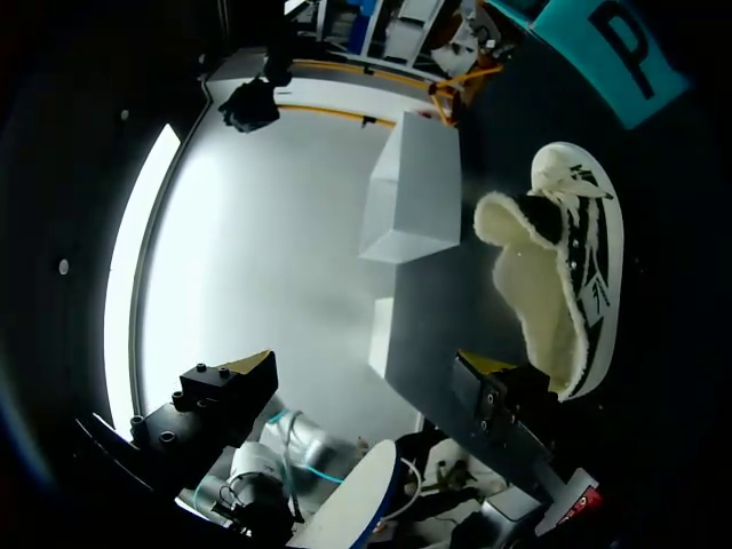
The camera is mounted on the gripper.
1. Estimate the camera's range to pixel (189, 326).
That's 142.4 centimeters.
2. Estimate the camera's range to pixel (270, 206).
That's 163.2 centimeters.
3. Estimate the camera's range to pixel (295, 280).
That's 161.2 centimeters.
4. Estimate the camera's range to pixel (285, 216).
That's 164.4 centimeters.
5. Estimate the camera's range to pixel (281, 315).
That's 157.1 centimeters.
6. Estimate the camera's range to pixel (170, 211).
That's 146.5 centimeters.
